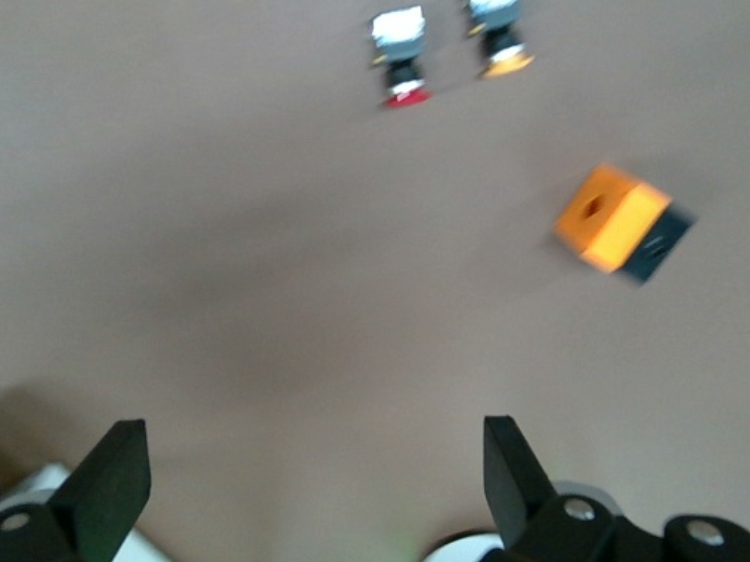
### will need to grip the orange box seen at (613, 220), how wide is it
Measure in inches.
3.7 in.

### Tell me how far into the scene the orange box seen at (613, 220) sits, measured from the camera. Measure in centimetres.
47.4 cm.

